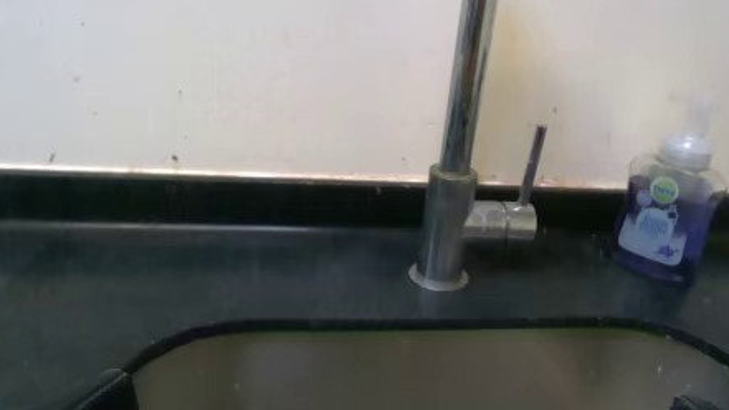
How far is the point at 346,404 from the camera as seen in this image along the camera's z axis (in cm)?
35.6

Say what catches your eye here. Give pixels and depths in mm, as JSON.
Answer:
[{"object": "blue soap bottle", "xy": [667, 209], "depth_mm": 445}, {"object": "tall tap", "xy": [463, 119], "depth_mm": 370}, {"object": "sink basin", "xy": [419, 402], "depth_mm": 361}]

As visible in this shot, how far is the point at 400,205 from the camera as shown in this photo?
1.637ft

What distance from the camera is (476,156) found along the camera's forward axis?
50.6 cm

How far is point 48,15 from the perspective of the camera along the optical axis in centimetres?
43.3

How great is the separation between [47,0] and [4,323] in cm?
24.0

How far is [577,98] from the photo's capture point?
0.49 metres

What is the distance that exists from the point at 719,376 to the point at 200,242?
1.345ft

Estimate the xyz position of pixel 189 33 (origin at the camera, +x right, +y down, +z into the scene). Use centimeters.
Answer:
(-13.8, -13.5, 44.4)

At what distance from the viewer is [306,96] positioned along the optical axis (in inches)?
18.50

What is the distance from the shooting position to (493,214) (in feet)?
1.37

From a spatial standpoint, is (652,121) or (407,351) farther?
(652,121)

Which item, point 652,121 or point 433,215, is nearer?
point 433,215

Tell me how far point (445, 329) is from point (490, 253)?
12.2 cm

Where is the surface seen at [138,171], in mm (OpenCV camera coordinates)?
(-196, -29, 487)

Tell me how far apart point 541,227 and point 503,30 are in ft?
0.62

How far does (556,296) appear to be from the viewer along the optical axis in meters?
0.41

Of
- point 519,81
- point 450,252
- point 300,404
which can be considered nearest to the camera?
point 300,404
